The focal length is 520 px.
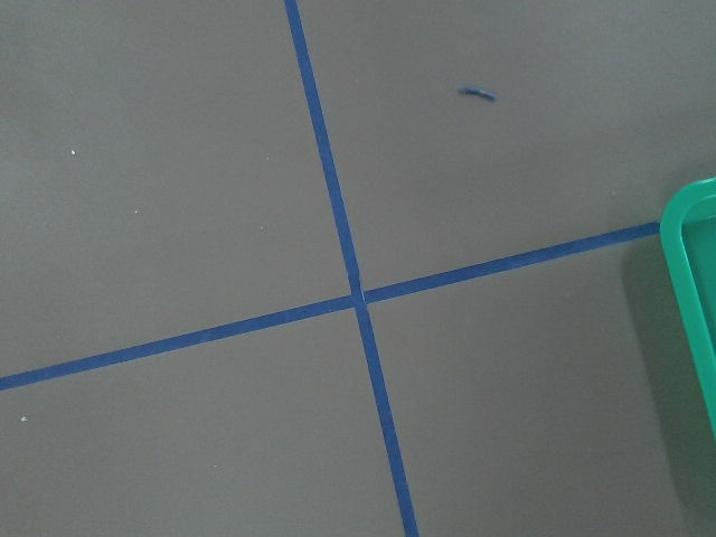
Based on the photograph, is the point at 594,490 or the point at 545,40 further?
the point at 545,40

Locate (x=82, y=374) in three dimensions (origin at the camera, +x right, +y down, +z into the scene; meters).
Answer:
(-0.219, 0.082, 0.413)

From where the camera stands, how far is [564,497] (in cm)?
37.9

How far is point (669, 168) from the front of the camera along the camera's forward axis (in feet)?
1.29

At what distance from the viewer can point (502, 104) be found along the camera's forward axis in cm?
40.7

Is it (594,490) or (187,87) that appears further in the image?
(187,87)

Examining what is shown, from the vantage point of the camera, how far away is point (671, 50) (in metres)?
0.40

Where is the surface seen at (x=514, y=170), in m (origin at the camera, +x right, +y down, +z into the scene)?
(0.120, -0.078, 0.402)

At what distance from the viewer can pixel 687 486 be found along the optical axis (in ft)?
1.23

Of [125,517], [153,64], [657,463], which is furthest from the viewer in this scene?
[153,64]

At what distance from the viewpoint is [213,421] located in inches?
15.84

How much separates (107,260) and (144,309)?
0.05 meters

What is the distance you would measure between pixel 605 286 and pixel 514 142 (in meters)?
0.13

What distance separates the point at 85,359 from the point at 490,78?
0.39 m

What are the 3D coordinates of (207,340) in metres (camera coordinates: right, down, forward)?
(-0.118, 0.054, 0.408)

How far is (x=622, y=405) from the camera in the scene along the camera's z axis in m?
0.38

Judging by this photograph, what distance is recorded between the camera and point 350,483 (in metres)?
0.39

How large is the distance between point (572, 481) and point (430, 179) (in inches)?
9.77

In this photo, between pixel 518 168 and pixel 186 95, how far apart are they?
0.27m

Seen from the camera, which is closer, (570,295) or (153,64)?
(570,295)

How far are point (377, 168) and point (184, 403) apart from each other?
0.24 metres

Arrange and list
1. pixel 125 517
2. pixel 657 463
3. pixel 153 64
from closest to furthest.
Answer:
1. pixel 657 463
2. pixel 125 517
3. pixel 153 64

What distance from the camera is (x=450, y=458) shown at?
0.39 metres
